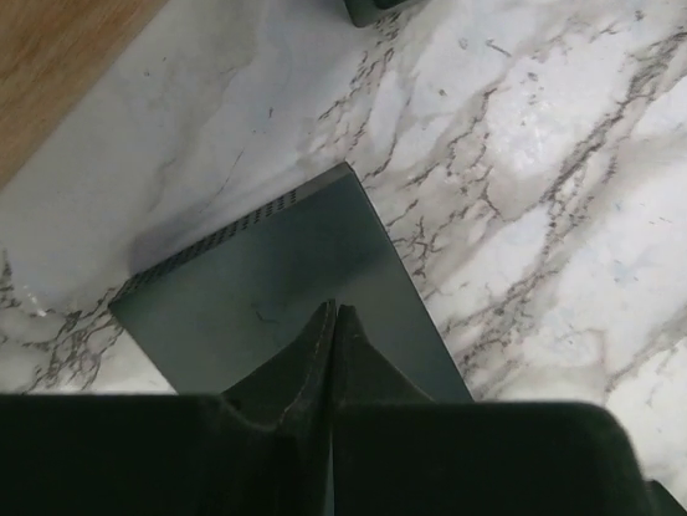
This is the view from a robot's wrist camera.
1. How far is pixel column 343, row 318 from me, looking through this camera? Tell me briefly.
Estimated at 0.129 meters.
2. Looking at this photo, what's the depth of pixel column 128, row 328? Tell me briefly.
Estimated at 0.176 meters.
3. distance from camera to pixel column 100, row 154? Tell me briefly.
0.180 meters or so.
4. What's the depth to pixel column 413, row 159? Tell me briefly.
Pixel column 413, row 159 sits about 0.192 meters away.
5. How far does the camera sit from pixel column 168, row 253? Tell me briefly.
Around 0.195 meters.
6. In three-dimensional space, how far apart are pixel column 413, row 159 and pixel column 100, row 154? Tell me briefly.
They're about 0.117 meters apart.
